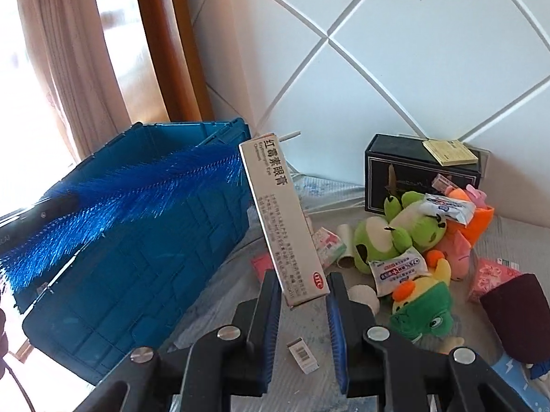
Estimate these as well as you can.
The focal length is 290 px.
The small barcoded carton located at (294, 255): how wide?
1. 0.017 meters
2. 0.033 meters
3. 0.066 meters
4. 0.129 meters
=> 1
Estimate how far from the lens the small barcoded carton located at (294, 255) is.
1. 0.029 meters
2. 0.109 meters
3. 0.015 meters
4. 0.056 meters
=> 2
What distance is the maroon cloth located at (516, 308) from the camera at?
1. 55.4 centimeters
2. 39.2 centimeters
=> 2
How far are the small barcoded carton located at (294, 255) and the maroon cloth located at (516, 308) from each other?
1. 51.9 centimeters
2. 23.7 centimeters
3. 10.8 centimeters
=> 1
